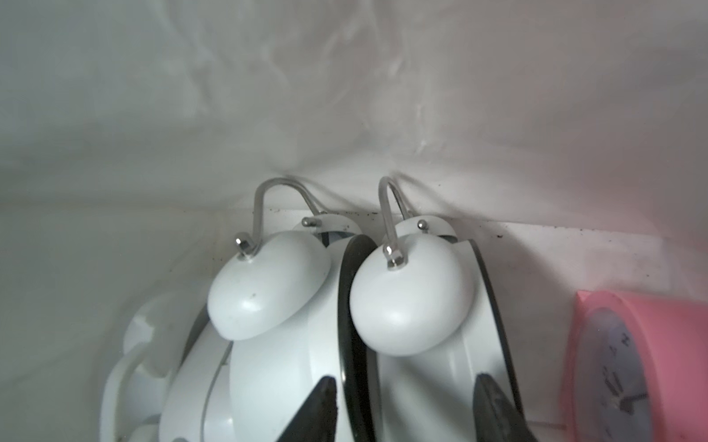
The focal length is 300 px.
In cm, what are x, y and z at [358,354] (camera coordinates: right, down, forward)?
(0.3, 5.0, 12.1)

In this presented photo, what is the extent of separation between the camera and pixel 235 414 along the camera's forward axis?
134 millimetres

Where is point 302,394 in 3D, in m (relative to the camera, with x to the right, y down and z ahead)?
(-0.019, 0.063, 0.121)

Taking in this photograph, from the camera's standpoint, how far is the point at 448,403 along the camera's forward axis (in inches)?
4.54

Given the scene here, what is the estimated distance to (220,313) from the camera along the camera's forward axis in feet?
0.423

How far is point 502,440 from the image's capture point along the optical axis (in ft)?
0.210

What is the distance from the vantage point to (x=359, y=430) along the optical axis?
10.9 centimetres

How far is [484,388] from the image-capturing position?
8.0cm

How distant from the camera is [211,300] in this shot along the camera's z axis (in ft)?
0.437

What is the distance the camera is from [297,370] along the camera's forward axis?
4.91 inches

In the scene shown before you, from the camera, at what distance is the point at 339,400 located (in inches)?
4.32

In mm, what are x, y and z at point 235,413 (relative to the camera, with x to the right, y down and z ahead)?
(-48, 75, 134)
